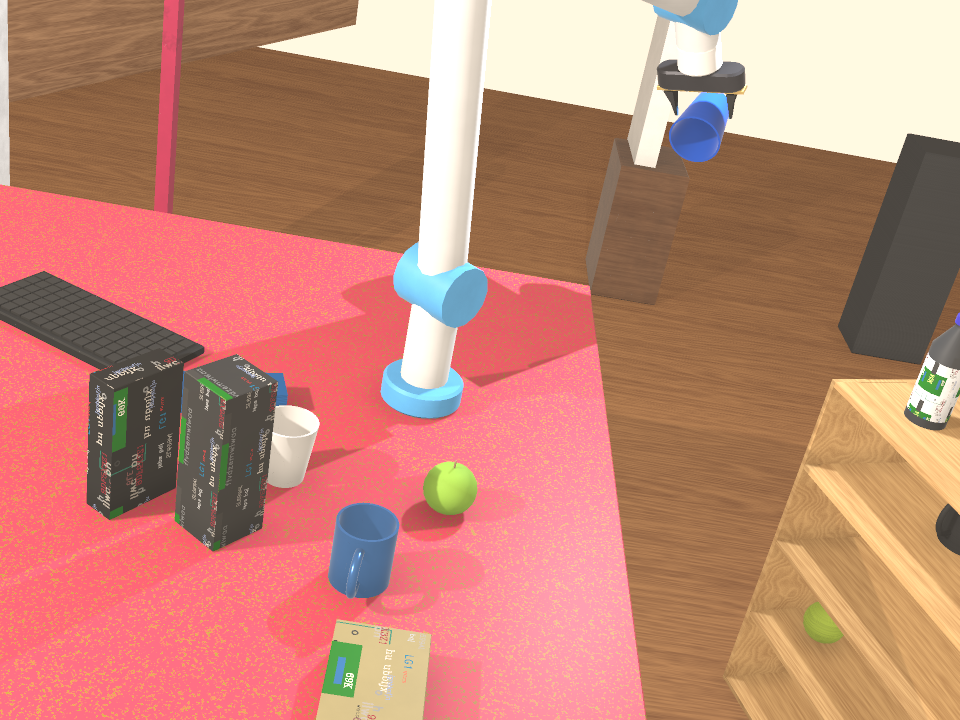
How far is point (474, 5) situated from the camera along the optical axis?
1326 millimetres

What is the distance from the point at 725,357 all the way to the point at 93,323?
2351 mm

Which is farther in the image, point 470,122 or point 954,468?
point 954,468

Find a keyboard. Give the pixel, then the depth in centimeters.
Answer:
(86, 323), 162.8 centimeters

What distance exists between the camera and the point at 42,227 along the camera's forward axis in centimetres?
189.5

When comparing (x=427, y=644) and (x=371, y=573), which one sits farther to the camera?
(x=371, y=573)

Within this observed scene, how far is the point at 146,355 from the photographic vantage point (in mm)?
1292

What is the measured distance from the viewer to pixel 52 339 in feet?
5.206

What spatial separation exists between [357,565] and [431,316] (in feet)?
1.411

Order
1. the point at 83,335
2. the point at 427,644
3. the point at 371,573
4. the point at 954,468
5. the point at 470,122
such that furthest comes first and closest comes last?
1. the point at 954,468
2. the point at 83,335
3. the point at 470,122
4. the point at 371,573
5. the point at 427,644

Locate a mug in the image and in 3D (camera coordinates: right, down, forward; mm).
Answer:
(362,557), at (-120, 202, 1226)

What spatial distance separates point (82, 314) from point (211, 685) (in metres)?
0.703

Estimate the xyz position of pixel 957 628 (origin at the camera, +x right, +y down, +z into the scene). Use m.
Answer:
(0.708, 0.398, 1.776)

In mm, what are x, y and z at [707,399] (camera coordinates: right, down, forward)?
(638, 111, 3360)

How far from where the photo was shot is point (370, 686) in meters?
1.102

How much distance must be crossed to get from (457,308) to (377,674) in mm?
554

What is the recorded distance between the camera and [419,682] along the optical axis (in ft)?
3.666

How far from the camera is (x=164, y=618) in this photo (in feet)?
3.905

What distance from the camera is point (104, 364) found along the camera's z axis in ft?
5.099
